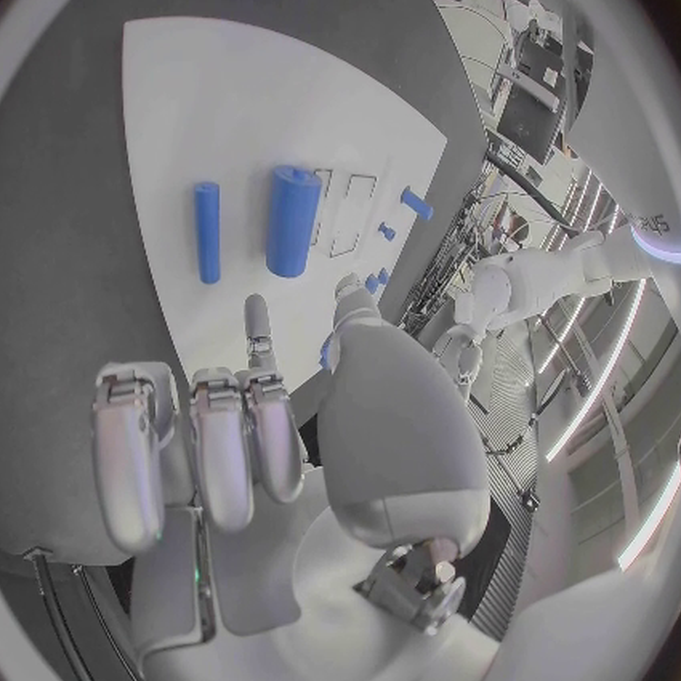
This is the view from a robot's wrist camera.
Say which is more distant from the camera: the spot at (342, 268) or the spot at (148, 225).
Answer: spot at (342, 268)
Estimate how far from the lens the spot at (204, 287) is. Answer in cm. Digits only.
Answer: 13.3
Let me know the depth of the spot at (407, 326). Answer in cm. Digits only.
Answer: 92.1
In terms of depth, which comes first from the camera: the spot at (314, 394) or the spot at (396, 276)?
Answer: spot at (396, 276)
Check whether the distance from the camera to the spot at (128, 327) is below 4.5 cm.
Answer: No.
